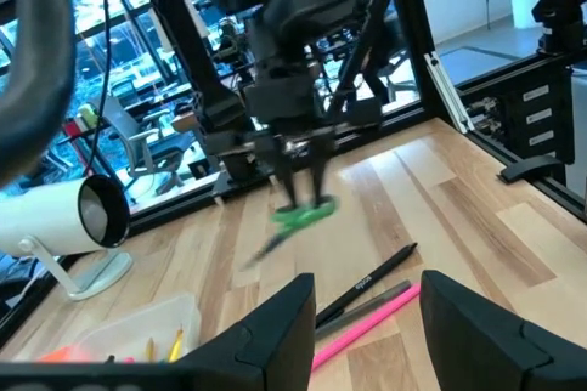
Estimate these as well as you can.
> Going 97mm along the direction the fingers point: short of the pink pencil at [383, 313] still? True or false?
True.
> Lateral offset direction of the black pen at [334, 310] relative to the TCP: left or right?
Left.
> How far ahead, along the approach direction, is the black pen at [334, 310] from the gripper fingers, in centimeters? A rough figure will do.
22cm.
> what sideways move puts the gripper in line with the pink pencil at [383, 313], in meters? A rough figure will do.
0.03m right.
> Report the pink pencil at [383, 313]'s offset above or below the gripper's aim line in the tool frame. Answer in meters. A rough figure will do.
0.13m down.
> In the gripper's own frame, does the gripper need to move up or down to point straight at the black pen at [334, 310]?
Down.
